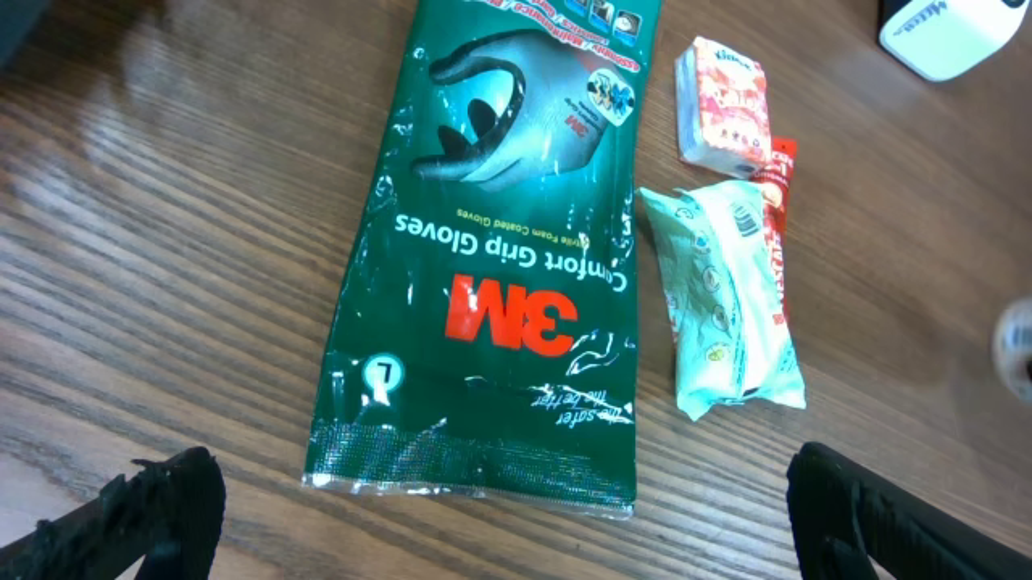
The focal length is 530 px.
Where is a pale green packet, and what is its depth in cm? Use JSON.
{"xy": [736, 353], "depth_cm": 24.4}
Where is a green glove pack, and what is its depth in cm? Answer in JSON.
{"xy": [474, 403], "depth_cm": 21.6}
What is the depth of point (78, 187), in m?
0.194
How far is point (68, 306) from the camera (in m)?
0.184
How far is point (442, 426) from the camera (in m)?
0.210
